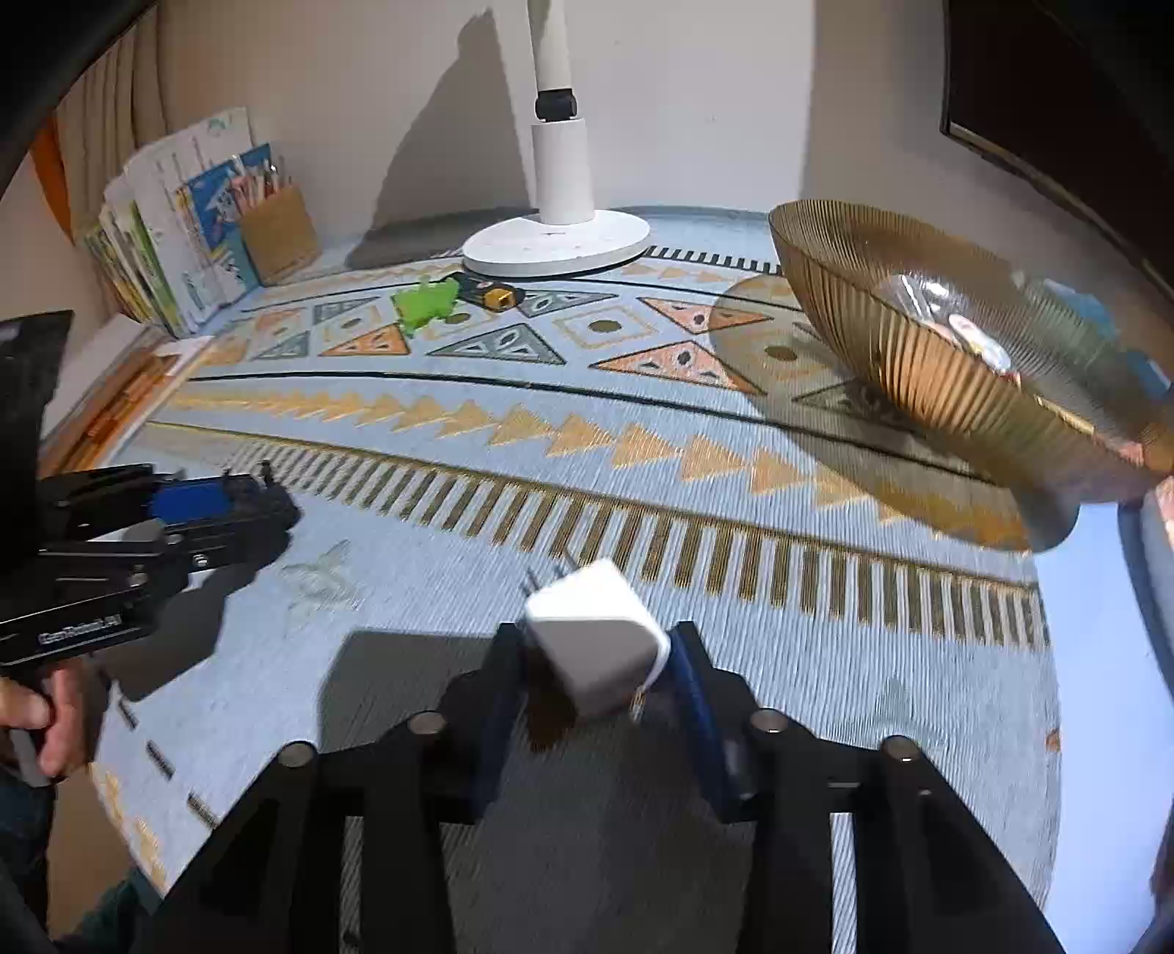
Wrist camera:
Q1. need width of the white plastic plug-in charger block
Answer in m. Answer in a sentence.
A1. The physical width of the white plastic plug-in charger block comes out to 0.026 m.

Q2. Compute the depth of the cork pen holder in camera coordinates. Answer in m. Answer in a sentence.
A2. Along the camera's viewing axis, the cork pen holder is 0.382 m out.

